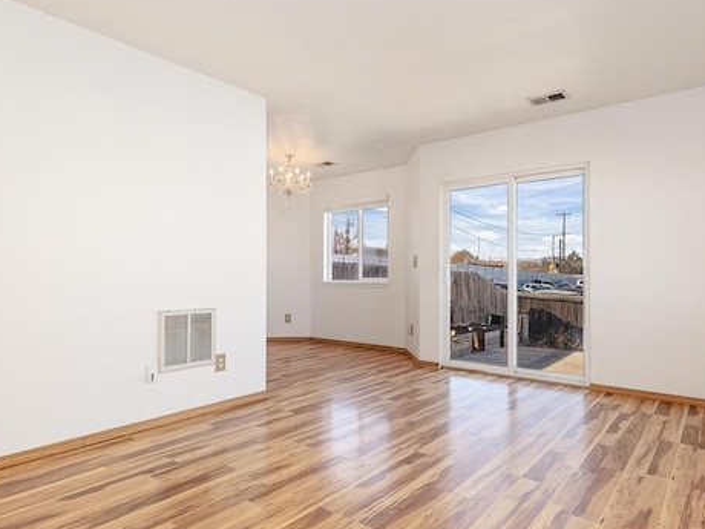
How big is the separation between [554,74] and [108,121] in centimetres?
315

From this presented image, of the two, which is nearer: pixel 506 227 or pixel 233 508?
pixel 233 508

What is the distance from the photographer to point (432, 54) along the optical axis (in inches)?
121

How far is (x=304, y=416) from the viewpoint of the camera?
335 cm

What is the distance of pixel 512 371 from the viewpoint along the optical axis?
4561mm

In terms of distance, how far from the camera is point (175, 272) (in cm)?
335

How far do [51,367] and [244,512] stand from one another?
1.57 meters

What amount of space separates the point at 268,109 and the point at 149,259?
6.06ft

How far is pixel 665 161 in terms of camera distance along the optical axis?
3644 mm

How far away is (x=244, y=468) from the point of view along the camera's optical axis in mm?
2442

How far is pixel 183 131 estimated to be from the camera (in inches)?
135

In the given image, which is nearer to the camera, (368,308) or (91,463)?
(91,463)

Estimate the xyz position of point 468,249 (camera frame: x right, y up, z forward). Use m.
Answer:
(1.34, 0.17, 5.04)

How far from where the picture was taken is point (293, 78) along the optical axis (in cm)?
356

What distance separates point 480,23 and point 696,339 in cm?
299

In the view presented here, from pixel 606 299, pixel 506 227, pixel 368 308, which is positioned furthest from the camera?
pixel 368 308

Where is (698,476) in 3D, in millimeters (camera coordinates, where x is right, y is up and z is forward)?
(1811, -1107, 2179)

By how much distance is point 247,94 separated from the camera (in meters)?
3.83

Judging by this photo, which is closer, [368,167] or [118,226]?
[118,226]

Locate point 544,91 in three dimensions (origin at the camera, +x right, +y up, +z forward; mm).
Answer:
(1603, 1430, 3646)

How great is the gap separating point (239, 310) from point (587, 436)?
8.99 feet

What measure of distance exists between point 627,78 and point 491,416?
280cm

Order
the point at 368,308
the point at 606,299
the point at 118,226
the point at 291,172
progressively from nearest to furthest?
the point at 118,226 → the point at 606,299 → the point at 291,172 → the point at 368,308
